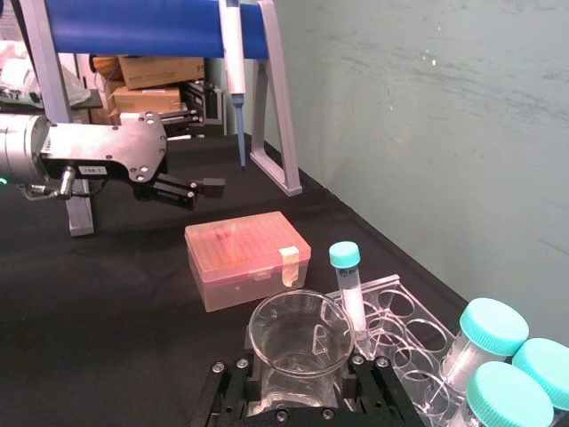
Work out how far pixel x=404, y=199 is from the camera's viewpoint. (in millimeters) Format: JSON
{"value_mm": 801}
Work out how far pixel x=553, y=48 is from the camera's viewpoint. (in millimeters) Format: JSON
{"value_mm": 493}
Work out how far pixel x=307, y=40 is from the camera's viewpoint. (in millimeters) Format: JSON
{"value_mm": 1004}
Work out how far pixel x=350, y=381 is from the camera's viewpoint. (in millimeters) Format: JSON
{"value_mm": 132}
